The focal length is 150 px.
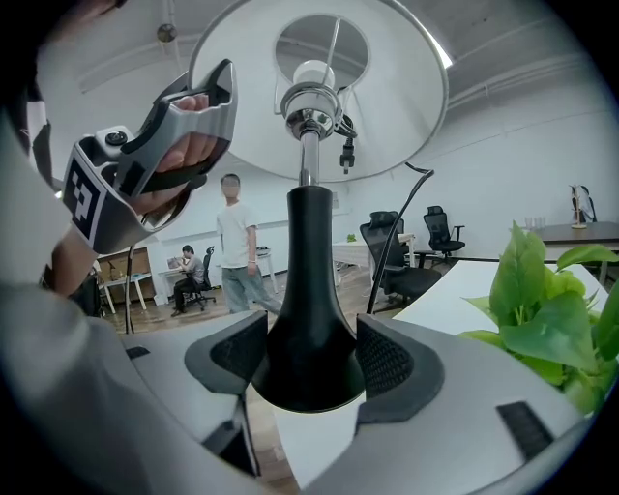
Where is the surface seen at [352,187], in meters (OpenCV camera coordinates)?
(1.373, -1.864, 4.591)

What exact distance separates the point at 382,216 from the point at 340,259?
974 mm

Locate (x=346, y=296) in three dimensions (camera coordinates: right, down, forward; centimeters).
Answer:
(53.5, 79.6, 209.7)

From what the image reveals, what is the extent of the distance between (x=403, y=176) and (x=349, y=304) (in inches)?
121.88

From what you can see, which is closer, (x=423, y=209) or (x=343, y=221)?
(x=423, y=209)

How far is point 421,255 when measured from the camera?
1.33m

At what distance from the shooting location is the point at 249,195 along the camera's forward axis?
3813mm

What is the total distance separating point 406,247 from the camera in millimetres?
2397

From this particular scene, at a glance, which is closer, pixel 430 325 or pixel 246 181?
pixel 430 325

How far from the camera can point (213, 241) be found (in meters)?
3.53

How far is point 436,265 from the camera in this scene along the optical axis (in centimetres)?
221.0

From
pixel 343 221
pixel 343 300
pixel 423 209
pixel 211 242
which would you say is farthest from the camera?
pixel 343 221

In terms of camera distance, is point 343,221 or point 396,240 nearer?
point 396,240

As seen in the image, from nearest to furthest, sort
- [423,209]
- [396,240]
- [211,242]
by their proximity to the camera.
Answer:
[396,240] → [423,209] → [211,242]

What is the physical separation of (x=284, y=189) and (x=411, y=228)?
3.56 metres

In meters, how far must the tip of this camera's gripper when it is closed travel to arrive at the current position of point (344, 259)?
2.07

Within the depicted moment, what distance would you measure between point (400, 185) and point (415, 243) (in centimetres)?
141.6

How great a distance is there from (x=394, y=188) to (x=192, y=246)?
213.24 inches

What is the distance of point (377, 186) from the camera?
3692 mm

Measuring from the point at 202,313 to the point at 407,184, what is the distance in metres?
4.94

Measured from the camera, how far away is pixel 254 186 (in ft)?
12.65

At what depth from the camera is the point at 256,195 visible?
3891 mm

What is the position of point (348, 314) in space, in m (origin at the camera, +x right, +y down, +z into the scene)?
(0.443, 0.842, 1.603)

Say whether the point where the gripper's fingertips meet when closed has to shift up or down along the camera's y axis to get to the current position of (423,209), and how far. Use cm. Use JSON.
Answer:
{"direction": "up", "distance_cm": 78.8}

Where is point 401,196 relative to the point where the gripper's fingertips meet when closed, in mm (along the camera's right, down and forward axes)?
(2176, -1167, 2994)

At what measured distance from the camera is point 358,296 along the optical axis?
2011 mm

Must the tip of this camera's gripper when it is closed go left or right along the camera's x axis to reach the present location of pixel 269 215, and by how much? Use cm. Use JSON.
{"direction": "left", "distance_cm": 117.8}
